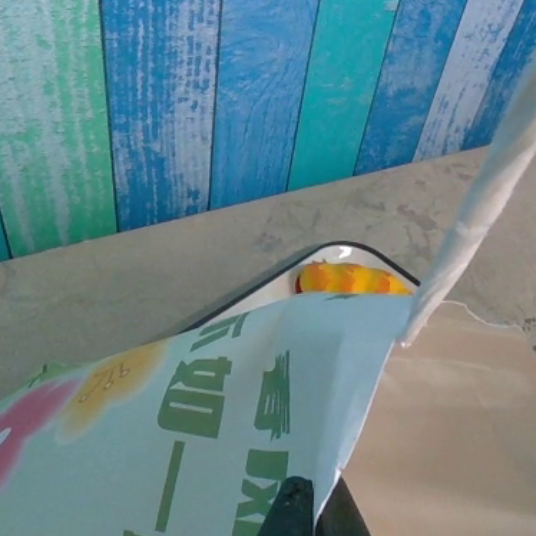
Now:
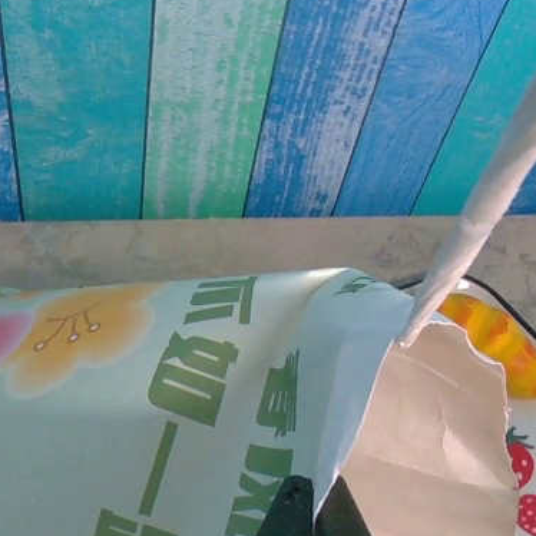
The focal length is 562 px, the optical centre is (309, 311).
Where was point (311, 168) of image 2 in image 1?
[174, 168]
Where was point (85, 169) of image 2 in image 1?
out of view
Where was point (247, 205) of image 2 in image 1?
[119, 218]
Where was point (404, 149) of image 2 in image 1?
[263, 130]
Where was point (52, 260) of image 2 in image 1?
out of view
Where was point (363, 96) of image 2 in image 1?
[207, 88]
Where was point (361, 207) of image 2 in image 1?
[236, 194]
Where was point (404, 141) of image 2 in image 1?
[261, 122]
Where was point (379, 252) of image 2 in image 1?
[260, 237]
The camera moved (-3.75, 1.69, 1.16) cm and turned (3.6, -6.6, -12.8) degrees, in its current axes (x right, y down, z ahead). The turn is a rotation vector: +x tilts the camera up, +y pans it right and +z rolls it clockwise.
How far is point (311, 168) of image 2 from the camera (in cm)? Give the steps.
Same point in image 1: (174, 168)
Lens distortion: small
With the camera's turn undone = (174, 168) rotated by (-3.6, 6.6, 12.8) degrees = (272, 189)
Disparity in x = 272 - 311 = -39 px
Pixels from centre = 272 - 309 = -37 px
Depth = (focal length * move right - pixels from centre * move ahead) / disparity = (562 * (-3.75) - (-37) * 1.16) / (-39) = (-2107.5 - (-42.92)) / (-39) = -2064.58 / (-39) = 52.9 cm
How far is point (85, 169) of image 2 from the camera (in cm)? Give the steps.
Same point in image 1: out of view, so can't triangulate
Depth by eye ≈ 44.8 cm
